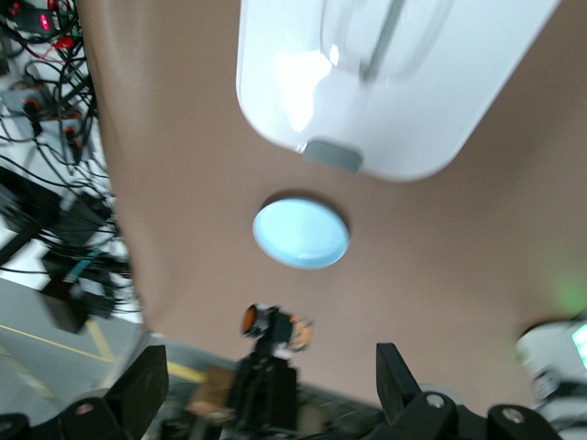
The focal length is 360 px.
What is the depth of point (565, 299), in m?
0.685
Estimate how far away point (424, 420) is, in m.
0.096
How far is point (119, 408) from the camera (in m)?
0.112
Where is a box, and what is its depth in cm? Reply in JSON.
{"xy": [385, 82], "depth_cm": 32.9}
